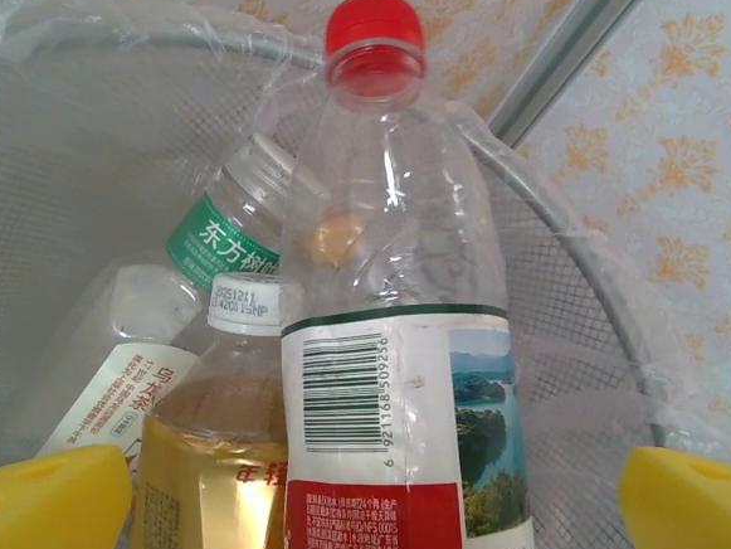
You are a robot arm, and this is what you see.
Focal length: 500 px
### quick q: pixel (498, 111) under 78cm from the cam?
Yes

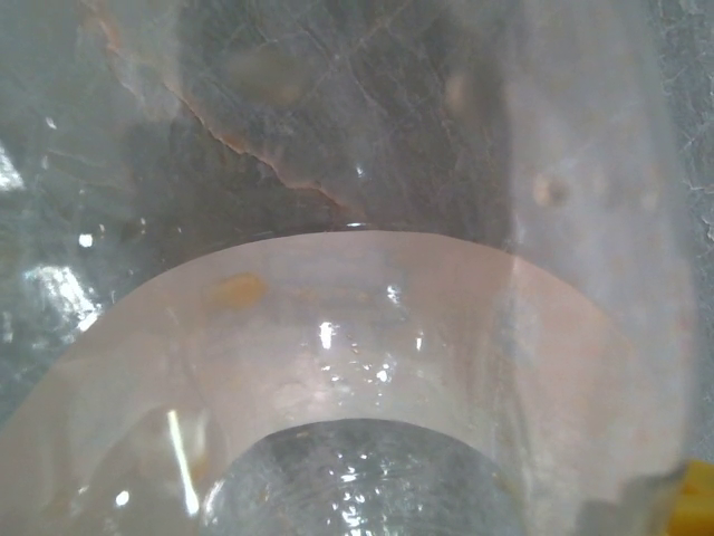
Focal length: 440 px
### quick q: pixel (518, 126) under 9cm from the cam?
No

